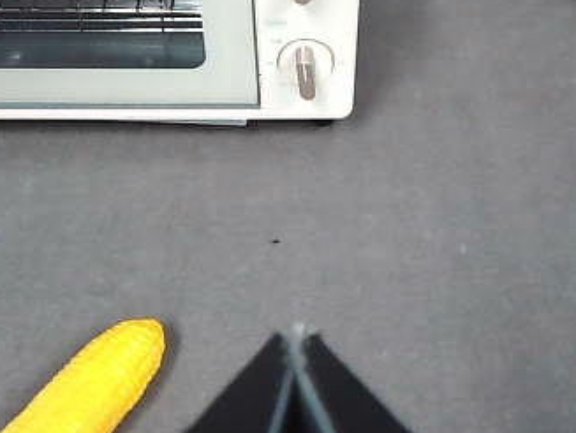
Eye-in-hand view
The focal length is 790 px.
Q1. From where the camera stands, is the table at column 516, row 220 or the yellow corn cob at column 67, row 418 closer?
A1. The yellow corn cob.

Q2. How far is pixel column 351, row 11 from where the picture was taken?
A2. 48.2 centimetres.

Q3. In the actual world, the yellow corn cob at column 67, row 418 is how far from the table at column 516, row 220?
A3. 30.8 centimetres.

